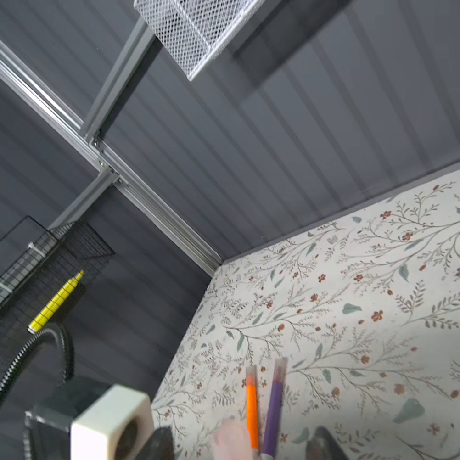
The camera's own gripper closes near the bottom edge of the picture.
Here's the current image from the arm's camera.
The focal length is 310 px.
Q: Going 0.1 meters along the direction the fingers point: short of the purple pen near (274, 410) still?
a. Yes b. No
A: a. Yes
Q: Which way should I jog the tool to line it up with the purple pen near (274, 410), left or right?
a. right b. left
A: a. right
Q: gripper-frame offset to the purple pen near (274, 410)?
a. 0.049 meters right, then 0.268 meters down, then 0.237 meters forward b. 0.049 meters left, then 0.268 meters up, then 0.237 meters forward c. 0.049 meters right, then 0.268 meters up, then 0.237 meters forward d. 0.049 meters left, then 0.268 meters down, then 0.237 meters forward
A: a. 0.049 meters right, then 0.268 meters down, then 0.237 meters forward
